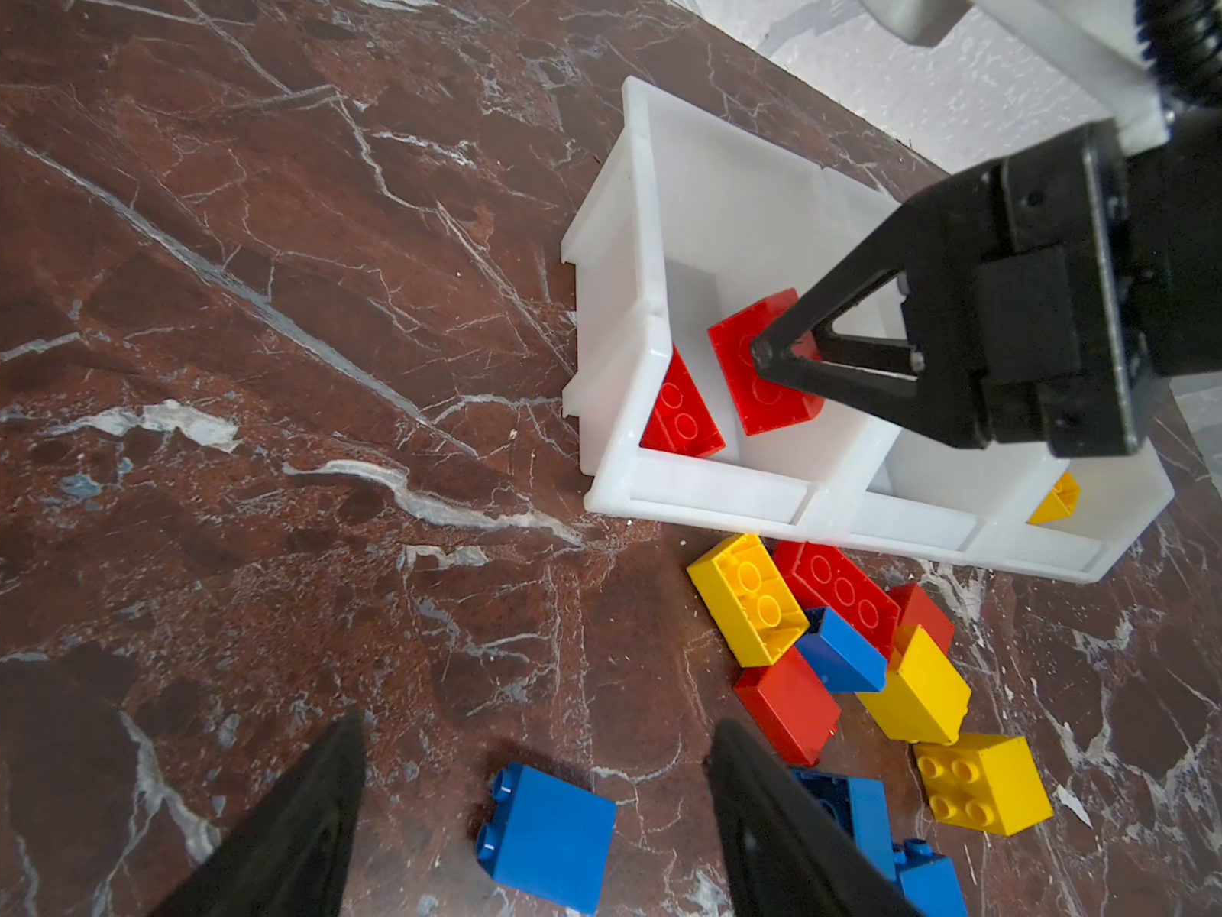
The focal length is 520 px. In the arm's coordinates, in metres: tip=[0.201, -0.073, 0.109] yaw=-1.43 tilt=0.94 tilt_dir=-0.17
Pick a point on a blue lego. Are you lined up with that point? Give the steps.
Blue lego: pixel (546, 835)
Spot straight below the gripper: (418, 728)
Offset right in the picture ≈ 0.042 m
Offset up in the picture ≈ -0.031 m
Picture right, in the arm's axes = (cos(yaw), sin(yaw)) = (cos(-1.43), sin(-1.43)) = (0.140, -0.990)
Picture up, in the arm's axes = (-sin(yaw), cos(yaw)) = (0.990, 0.140)
Move = offset right × picture right + offset up × picture up = 0.042 × (0.140, -0.990) + (-0.031) × (0.990, 0.140) = (-0.025, -0.046) m
Target = tip + move = (0.201, -0.073) + (-0.025, -0.046) = (0.176, -0.119) m
Length of the move = √((-0.025)² + (-0.046)²) = 0.052 m
Lined up (within 0.02 m)? 0.052 ≥ 0.02, so no
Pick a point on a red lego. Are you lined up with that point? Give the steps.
Red lego: pixel (785, 695)
Spot straight below the gripper: (418, 728)
Offset right in the picture ≈ 0.158 m
Offset up in the picture ≈ 0.008 m
Picture right, in the arm's axes = (cos(yaw), sin(yaw)) = (cos(-1.43), sin(-1.43)) = (0.140, -0.990)
Picture up, in the arm's axes = (-sin(yaw), cos(yaw)) = (0.990, 0.140)
Move = offset right × picture right + offset up × picture up = 0.158 × (0.140, -0.990) + 0.008 × (0.990, 0.140) = (0.030, -0.155) m
Target = tip + move = (0.201, -0.073) + (0.030, -0.155) = (0.231, -0.228) m
Length of the move = √(0.030² + (-0.155)²) = 0.158 m
Lined up (within 0.02 m)? 0.158 ≥ 0.02, so no
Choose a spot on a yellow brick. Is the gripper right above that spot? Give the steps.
Yellow brick: pixel (754, 609)
Spot straight below the gripper: (418, 728)
Offset right in the picture ≈ 0.142 m
Offset up in the picture ≈ 0.041 m
Picture right, in the arm's axes = (cos(yaw), sin(yaw)) = (cos(-1.43), sin(-1.43)) = (0.140, -0.990)
Picture up, in the arm's axes = (-sin(yaw), cos(yaw)) = (0.990, 0.140)
Move = offset right × picture right + offset up × picture up = 0.142 × (0.140, -0.990) + 0.041 × (0.990, 0.140) = (0.060, -0.135) m
Target = tip + move = (0.201, -0.073) + (0.060, -0.135) = (0.261, -0.208) m
Length of the move = √(0.060² + (-0.135)²) = 0.148 m
Lined up (within 0.02 m)? 0.148 ≥ 0.02, so no
